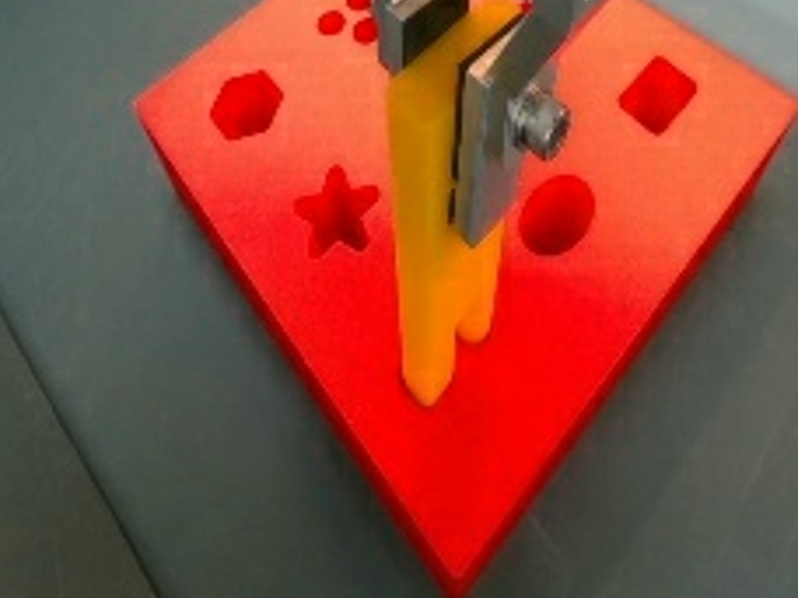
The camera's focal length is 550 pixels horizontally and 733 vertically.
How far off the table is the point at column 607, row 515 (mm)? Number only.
0
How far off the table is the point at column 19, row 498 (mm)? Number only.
26
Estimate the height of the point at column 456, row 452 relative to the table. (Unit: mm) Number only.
47
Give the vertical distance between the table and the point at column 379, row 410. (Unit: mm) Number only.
47
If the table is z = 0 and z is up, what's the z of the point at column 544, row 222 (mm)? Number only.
31
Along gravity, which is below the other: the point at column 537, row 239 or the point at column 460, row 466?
point at column 537, row 239
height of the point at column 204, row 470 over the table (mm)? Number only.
0
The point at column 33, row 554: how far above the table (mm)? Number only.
30
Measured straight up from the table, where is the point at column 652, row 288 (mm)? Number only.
49
